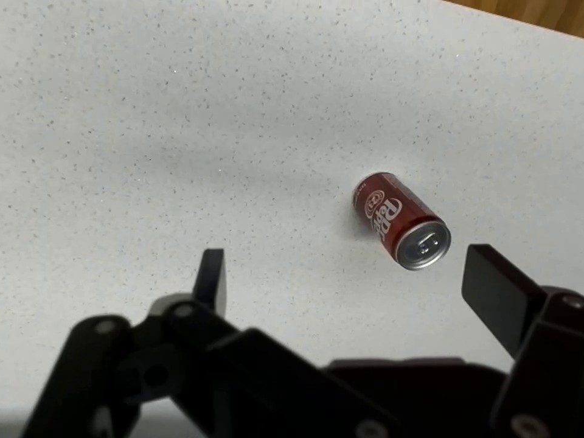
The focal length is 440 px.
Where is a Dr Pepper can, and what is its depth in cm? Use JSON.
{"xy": [412, 232], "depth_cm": 39.6}
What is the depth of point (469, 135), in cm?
48.1
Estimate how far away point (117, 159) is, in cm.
41.4
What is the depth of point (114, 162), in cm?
41.5
